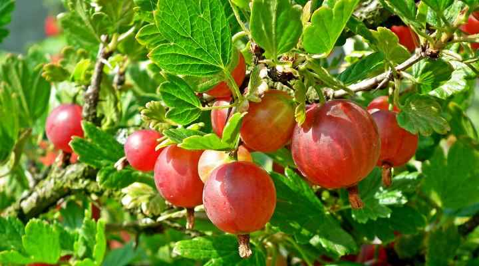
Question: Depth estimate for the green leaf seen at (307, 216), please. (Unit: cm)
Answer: about 25.1 centimeters

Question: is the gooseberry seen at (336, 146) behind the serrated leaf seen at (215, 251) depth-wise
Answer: no

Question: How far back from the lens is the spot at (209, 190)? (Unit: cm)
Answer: about 20.2 centimeters

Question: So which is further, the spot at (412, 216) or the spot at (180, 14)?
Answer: the spot at (412, 216)

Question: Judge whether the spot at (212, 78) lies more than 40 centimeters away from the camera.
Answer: no

